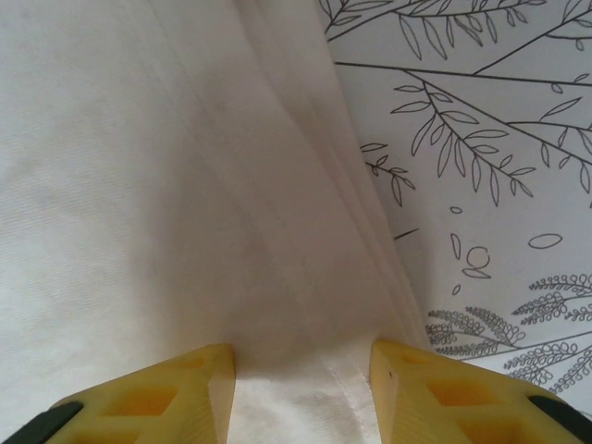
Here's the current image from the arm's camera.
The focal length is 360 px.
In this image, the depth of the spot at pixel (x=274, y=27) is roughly 7.8 cm.
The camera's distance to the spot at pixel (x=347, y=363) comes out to 9.6 cm.
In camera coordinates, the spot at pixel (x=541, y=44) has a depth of 7.8 cm.
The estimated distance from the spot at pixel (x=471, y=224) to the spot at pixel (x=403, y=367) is 3.8 cm.
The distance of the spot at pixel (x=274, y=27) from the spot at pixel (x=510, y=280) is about 8.3 cm.
